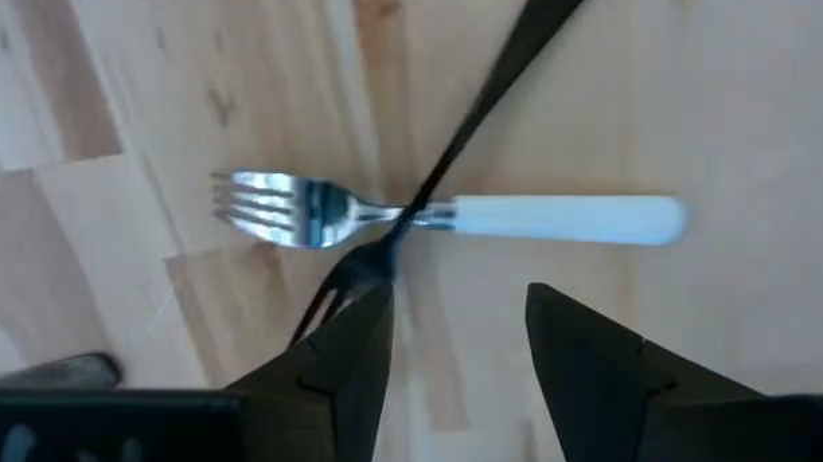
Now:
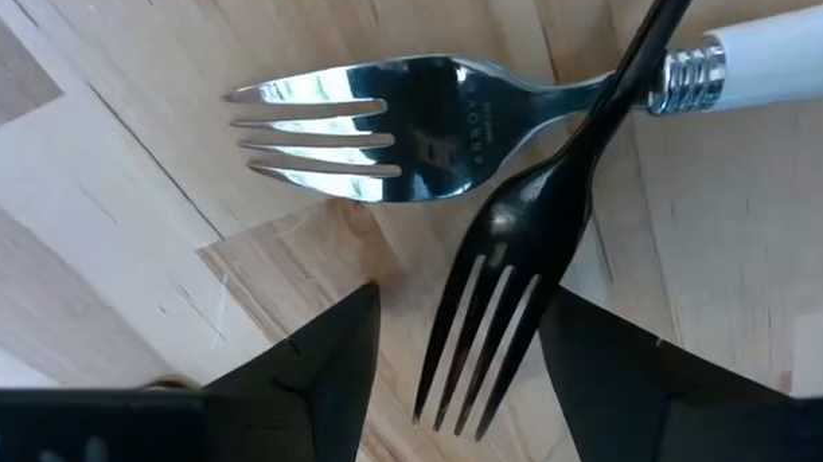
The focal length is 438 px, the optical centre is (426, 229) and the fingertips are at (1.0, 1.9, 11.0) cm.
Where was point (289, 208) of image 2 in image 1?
[231, 243]
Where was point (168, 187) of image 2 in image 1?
[161, 217]
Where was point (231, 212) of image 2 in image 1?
[195, 239]
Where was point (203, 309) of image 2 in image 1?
[153, 303]
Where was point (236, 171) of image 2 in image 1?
[206, 215]
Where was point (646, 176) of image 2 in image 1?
[428, 260]
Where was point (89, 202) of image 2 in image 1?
[109, 215]
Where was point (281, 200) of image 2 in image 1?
[228, 237]
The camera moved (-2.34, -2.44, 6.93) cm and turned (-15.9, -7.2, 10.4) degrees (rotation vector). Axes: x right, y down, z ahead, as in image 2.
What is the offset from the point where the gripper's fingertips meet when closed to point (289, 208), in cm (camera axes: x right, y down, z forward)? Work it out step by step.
Same point in image 1: (231, 243)
Lens distortion: small
Without the rotation = (231, 243) rotated by (15.9, 7.2, -10.4) degrees = (285, 152)
Parallax in y = 152 − 208 = -56 px
Pixels from centre = 152 − 229 = -77 px
Depth = (focal length × move down − pixels from centre × move ahead) ÷ parallax = (438 × (-2.44) − (-77) × 6.93) ÷ (-56) = (-1068.72 − (-533.61)) ÷ (-56) = -535.11 ÷ (-56) = 9.6 cm
Right of the camera = (x − centre x) × depth ÷ focal length = (289 − 426) × 9.6 ÷ 438 = -3.0 cm
Down from the camera = (y − centre y) × depth ÷ focal length = (208 − 229) × 9.6 ÷ 438 = -0.5 cm
From the fingertips = (right, down, depth) − fingertips = (-3.0, -0.5, 9.6) − (1.0, 1.9, 11.0) = (-4.0, -2.4, -1.4) cm
Between the fingers? no
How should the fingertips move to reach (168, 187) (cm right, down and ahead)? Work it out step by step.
Same point in image 1: (161, 217)
Lens distortion: small
Without the rotation = (161, 217) rotated by (15.9, 7.2, -10.4) degrees = (216, 139)
Parallax in x = 216 − 168 = 48 px
Pixels from centre = 216 − 426 = -210 px
Depth = (focal length × move right − pixels from centre × move ahead) ÷ parallax = (438 × (-2.34) − (-210) × 6.93) ÷ 48 = (-1024.92 − (-1455.3)) ÷ 48 = 430.38 ÷ 48 = 9.0 cm
Right of the camera = (x − centre x) × depth ÷ focal length = (168 − 426) × 9.0 ÷ 438 = -5.3 cm
Down from the camera = (y − centre y) × depth ÷ focal length = (187 − 229) × 9.0 ÷ 438 = -0.9 cm
From the fingertips = (right, down, depth) − fingertips = (-5.3, -0.9, 9.0) − (1.0, 1.9, 11.0) = (-6.3, -2.8, -2.0) cm
Between the fingers? no
